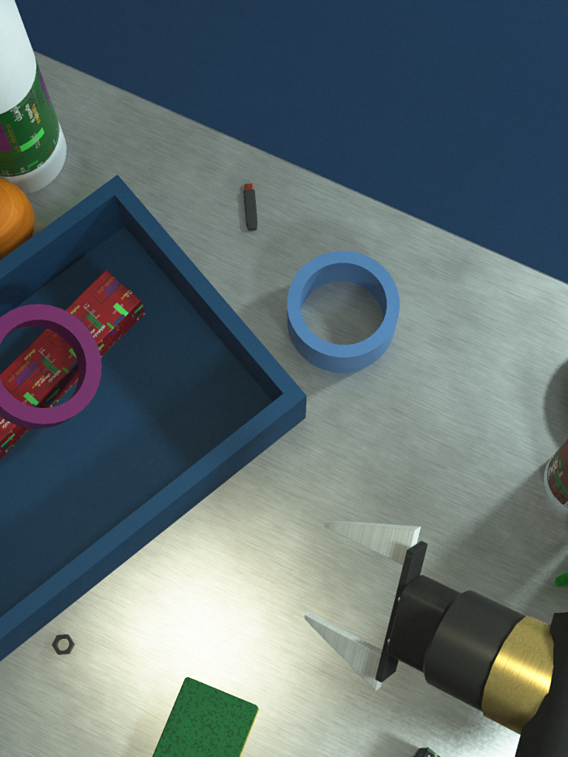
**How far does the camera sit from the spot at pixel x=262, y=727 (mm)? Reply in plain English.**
The depth is 1104 mm.

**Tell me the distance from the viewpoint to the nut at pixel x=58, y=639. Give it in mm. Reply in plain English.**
1118 mm, roughly.

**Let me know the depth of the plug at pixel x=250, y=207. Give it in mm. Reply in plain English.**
Somewhere near 1225 mm.

